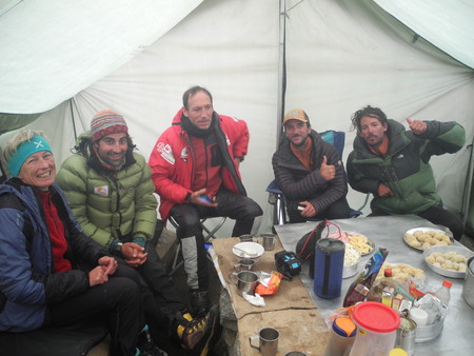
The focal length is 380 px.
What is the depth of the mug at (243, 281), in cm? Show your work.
Endpoints: (231, 278), (258, 278)
Physical size ~ 10.7 cm
Apparent size = 258 - 231 = 27 px
Distance = focal length * physical size / apparent size = 380 * 10.7 / 27 = 150.6 cm
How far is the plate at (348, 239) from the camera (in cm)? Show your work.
Endpoints: (327, 236), (374, 248)
Physical size ~ 24.5 cm
Apparent size = sqrt((374 - 327)**2 + (248 - 236)**2) = 49 px
Distance = focal length * physical size / apparent size = 380 * 24.5 / 49 = 190.0 cm
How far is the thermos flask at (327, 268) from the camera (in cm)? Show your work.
Endpoints: (331, 238), (325, 299)
Physical size ~ 24.3 cm
Apparent size = sqrt((331 - 325)**2 + (299 - 238)**2) = 61 px
Distance = focal length * physical size / apparent size = 380 * 24.3 / 61 = 151.4 cm
